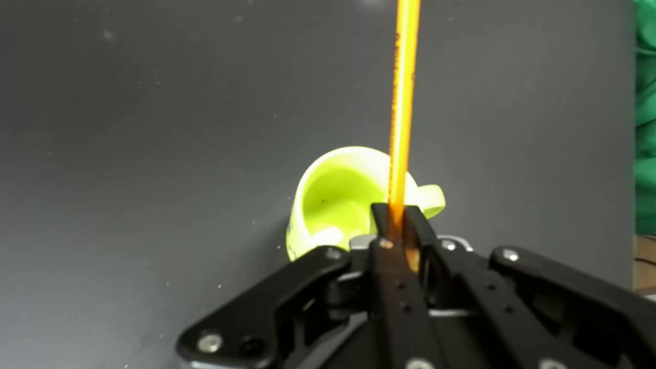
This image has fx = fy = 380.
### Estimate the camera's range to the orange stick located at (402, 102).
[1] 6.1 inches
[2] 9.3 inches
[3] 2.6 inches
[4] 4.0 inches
1

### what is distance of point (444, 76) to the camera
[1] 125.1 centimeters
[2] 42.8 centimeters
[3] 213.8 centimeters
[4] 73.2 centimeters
2

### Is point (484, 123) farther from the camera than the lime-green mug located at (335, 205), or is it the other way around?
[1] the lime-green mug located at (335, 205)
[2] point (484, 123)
2

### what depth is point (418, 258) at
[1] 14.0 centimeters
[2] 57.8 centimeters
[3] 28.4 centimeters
1

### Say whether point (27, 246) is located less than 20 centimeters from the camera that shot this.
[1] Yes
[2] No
2

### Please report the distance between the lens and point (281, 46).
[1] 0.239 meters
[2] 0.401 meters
2

